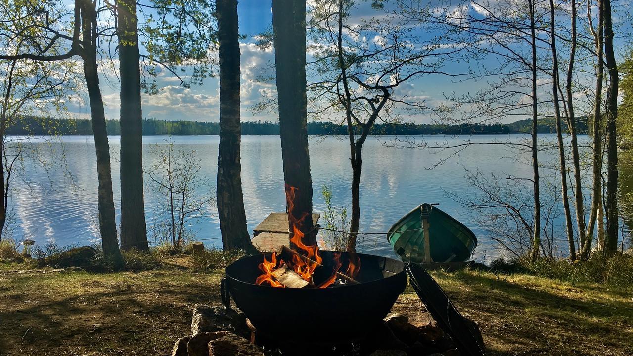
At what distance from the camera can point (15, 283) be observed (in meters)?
4.96

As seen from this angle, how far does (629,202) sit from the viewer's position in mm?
9680

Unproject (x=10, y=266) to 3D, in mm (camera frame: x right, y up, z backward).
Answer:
(-5194, -1505, -6801)

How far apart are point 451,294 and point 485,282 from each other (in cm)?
102

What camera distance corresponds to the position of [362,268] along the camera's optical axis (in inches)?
140

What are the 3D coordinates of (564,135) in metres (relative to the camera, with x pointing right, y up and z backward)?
(5.42, 0.94, -8.79)

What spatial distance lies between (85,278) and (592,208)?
9166mm

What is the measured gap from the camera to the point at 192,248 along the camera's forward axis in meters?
8.41

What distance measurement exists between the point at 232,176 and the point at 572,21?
7287 mm

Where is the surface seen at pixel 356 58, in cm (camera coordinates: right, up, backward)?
(89, 268, -898)

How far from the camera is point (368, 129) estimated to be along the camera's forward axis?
9570mm

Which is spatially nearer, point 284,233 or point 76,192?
point 284,233

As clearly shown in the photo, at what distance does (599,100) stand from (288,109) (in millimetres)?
6093

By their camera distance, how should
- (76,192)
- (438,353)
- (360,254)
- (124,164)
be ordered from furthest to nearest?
(76,192) → (124,164) → (360,254) → (438,353)

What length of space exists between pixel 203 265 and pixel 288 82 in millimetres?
3361

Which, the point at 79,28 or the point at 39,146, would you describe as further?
the point at 39,146

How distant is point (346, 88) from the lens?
9.42 metres

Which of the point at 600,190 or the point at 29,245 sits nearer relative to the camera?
the point at 600,190

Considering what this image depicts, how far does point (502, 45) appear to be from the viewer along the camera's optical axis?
7988mm

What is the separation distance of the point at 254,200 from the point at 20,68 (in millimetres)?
14259

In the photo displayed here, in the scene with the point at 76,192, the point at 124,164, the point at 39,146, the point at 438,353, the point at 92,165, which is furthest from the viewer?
the point at 92,165

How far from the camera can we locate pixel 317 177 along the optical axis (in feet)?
99.9

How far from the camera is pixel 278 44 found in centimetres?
599
